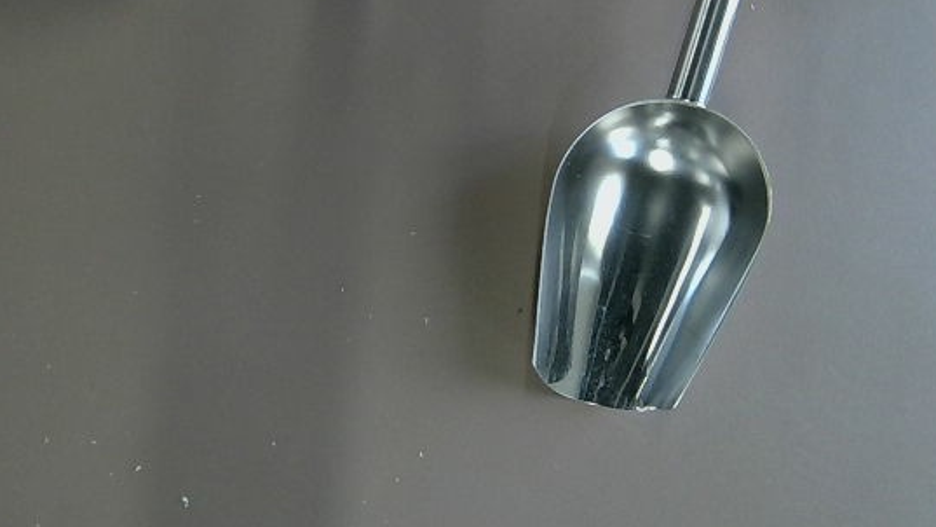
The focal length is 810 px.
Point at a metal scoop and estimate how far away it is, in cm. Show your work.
Pixel: (661, 194)
Opposite edges: (600, 121), (769, 191)
Span in pixels = sqrt((769 - 600)**2 + (191 - 121)**2) = 183 px
Physical span ~ 8.0 cm
Distance from the camera = focal length * physical span / span in pixels = 810 * 8.0 / 183 = 35.4 cm
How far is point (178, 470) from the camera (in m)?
0.383
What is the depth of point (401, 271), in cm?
39.0
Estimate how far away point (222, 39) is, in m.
0.395
